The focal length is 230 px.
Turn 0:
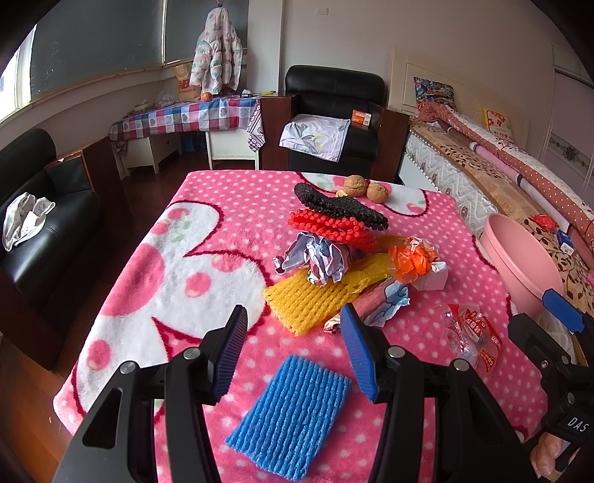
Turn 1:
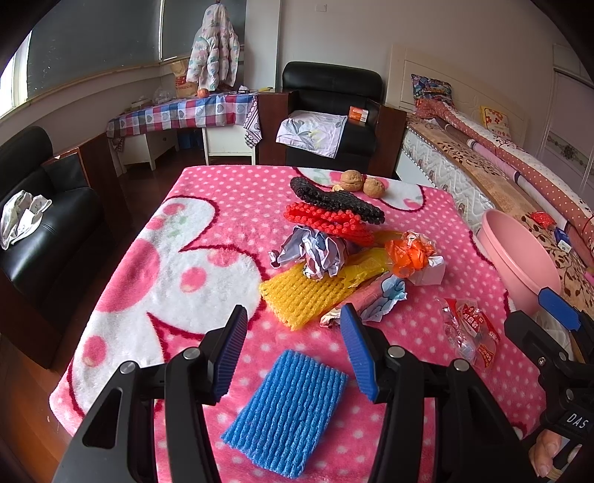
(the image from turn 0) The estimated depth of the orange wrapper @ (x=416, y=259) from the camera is 0.196 m.
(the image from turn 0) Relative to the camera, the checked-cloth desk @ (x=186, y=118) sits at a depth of 1.230 m.
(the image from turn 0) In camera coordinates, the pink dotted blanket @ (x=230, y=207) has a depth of 0.320 m.
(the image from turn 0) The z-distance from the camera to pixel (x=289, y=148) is 1.294 m.
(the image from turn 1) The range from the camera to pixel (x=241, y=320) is 0.106 m.
